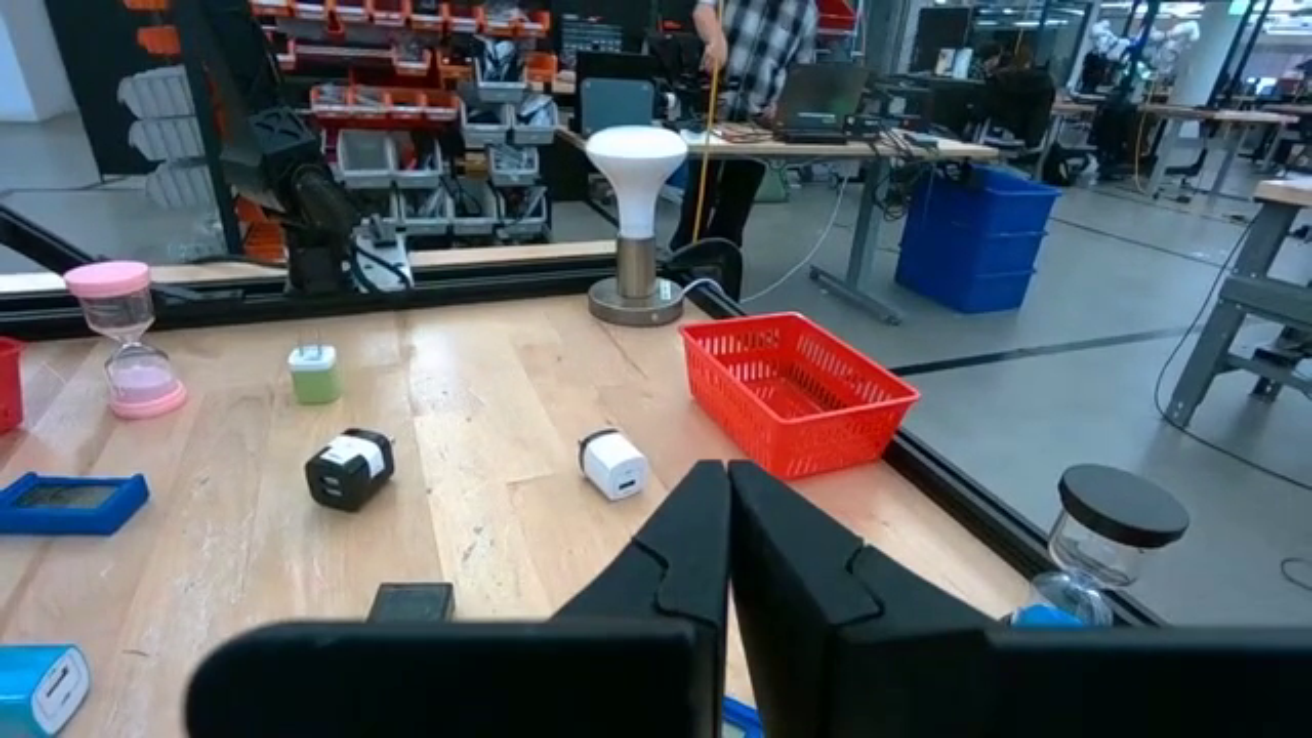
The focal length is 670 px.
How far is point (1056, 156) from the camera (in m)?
5.350
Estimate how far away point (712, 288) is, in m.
0.703
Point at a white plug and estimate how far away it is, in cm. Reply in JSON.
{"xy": [611, 462], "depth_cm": 39.8}
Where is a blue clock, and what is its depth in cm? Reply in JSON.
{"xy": [52, 505], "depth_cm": 35.3}
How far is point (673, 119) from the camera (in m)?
2.454
